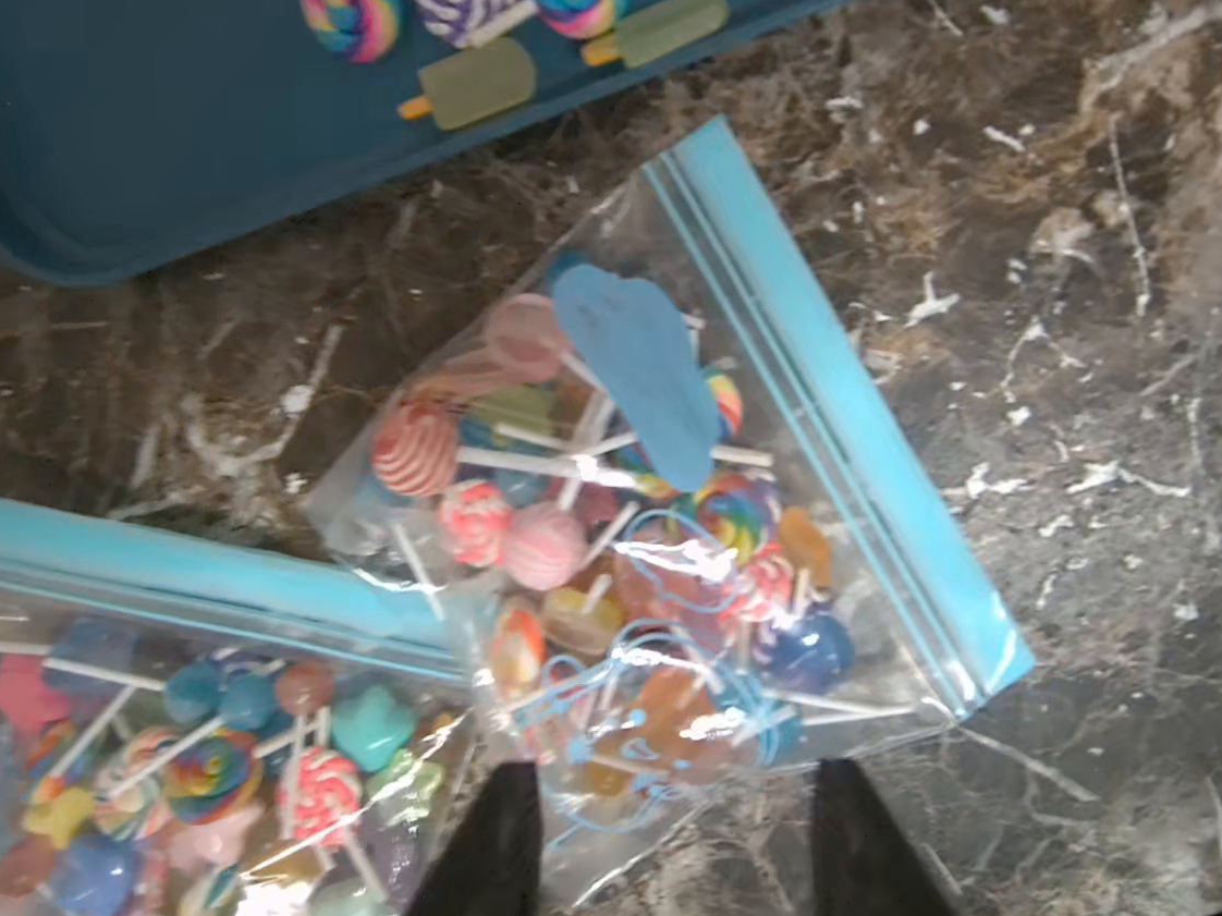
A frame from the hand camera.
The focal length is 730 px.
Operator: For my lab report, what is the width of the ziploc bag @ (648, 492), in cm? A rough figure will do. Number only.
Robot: 13
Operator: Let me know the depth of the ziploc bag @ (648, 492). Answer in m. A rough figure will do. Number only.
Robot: 0.18
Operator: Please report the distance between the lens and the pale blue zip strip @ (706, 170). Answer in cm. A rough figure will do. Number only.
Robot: 19
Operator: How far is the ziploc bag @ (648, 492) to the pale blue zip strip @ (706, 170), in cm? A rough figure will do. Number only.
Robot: 8
